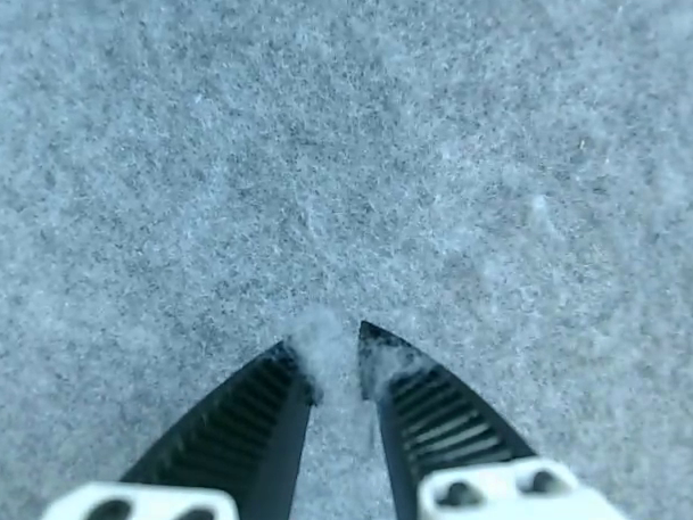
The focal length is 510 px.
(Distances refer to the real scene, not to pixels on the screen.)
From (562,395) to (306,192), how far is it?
3.81 inches

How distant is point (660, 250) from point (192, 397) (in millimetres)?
144

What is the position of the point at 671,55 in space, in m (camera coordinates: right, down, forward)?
(0.089, -0.056, 0.139)

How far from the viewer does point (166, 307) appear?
15.2 cm

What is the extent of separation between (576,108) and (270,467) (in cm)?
12.1

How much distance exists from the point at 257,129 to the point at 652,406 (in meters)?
0.142

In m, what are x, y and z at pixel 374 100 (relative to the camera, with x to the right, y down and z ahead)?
(0.008, -0.044, 0.143)

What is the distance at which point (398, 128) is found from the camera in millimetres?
144

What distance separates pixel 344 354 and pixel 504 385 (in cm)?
4.9

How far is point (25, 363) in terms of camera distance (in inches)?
6.08

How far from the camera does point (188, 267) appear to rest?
0.151m

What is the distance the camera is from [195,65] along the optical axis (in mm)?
142

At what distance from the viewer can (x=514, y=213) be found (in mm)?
146

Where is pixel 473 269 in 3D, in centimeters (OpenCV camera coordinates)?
(3.7, 0.3, 14.9)

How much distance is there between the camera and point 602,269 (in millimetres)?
148

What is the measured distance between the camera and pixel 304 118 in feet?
0.473

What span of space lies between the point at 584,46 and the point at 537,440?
11.4 centimetres

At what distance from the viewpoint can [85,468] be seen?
0.158 m
